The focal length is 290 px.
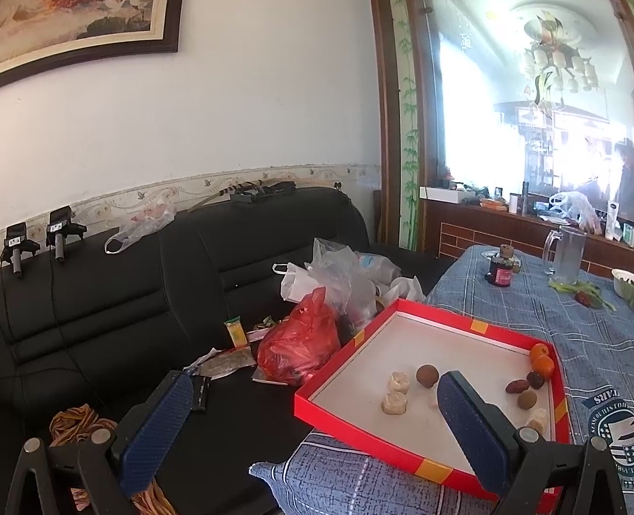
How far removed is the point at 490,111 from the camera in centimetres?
119.1

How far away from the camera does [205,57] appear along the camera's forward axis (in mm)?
996

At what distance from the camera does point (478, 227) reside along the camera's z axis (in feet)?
3.974

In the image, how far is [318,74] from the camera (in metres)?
1.413

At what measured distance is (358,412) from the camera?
0.241 meters

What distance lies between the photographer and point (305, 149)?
1484 mm

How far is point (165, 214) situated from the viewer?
0.886m

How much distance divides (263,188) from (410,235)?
2.988 ft

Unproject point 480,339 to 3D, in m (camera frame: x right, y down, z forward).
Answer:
(0.237, 0.112, 0.362)

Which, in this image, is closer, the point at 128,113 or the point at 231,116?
the point at 128,113

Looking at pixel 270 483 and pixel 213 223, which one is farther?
pixel 213 223

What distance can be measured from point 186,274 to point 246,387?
0.418m

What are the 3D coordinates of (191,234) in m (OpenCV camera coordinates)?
(-0.427, -0.087, 0.941)

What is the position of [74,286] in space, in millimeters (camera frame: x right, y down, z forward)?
(-724, 65, 651)

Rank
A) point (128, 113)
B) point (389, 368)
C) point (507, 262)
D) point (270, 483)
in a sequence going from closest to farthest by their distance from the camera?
point (270, 483), point (389, 368), point (507, 262), point (128, 113)

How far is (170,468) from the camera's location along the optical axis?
457 millimetres

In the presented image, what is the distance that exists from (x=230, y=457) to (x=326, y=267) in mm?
577

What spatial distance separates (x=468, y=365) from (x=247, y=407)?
0.563m

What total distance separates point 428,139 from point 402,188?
353mm

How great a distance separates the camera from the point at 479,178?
1.354m

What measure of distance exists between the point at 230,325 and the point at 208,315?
0.271ft

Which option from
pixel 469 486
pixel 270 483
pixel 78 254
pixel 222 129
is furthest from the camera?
pixel 222 129

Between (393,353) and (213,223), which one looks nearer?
(393,353)
